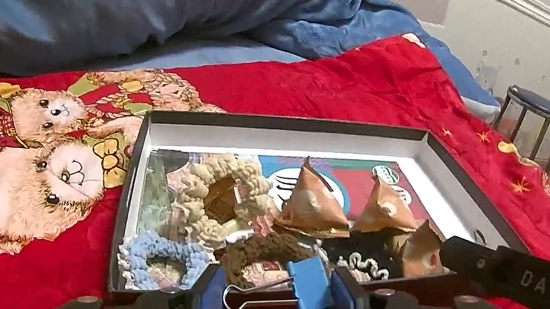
From the camera's view, which side of the light blue scrunchie at (x=159, y=259) faces away from the blue binder clip, left or right, so a sideways reach there won't hit the blue binder clip?
left

Should I advise someone starting from the brown scrunchie at (x=266, y=251) to search to the right in the image for the light blue scrunchie at (x=159, y=259)?
no

